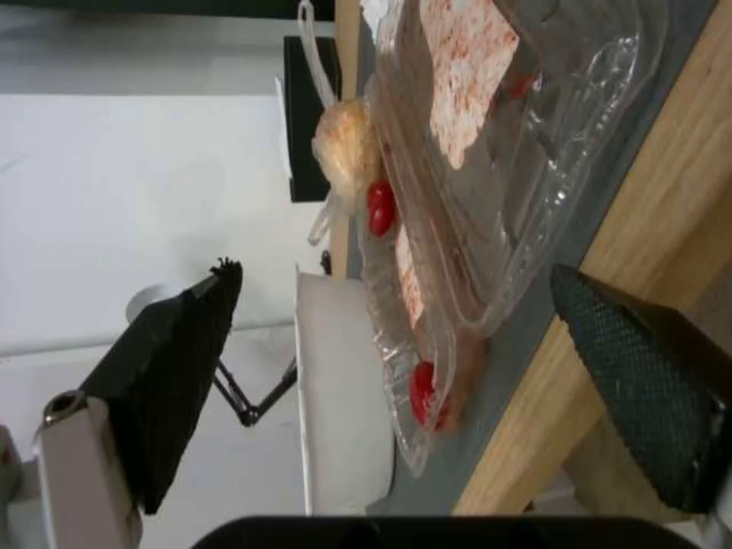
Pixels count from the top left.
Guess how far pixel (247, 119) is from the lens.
30.7 in
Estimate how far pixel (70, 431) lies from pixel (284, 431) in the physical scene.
48.4 in
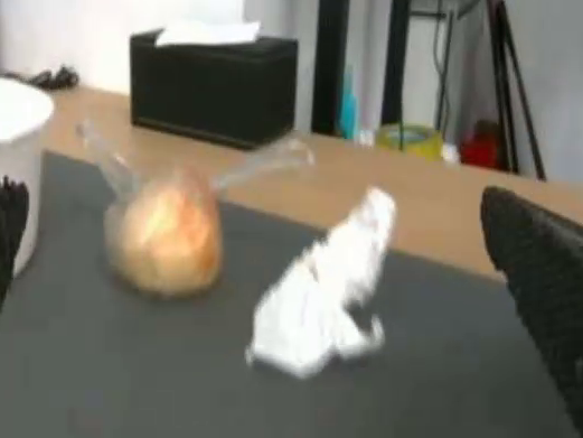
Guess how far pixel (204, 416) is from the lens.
12.2 in
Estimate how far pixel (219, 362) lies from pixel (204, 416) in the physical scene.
1.6 in
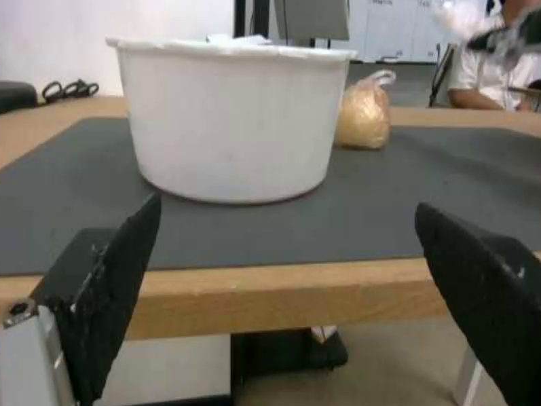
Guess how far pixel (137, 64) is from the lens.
9.7 in
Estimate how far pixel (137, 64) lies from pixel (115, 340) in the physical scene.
7.5 in
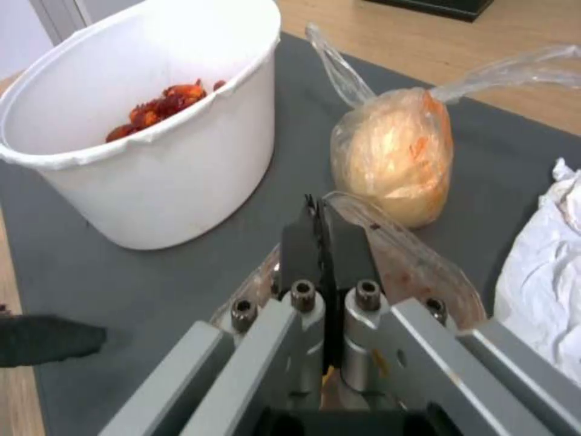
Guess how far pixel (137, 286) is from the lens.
9.1 in
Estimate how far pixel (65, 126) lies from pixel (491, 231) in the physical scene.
14.8 in
